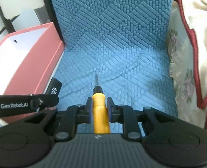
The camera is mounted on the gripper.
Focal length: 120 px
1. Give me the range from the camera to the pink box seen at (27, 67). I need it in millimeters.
243mm.
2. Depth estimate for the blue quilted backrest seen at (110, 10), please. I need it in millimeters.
289mm.
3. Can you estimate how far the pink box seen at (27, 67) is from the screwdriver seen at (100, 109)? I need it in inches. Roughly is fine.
9in.
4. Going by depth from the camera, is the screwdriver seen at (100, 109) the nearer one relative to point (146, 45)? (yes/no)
Yes.
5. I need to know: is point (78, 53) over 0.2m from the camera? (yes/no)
Yes.
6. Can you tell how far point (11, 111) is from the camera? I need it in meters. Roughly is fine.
0.11m.
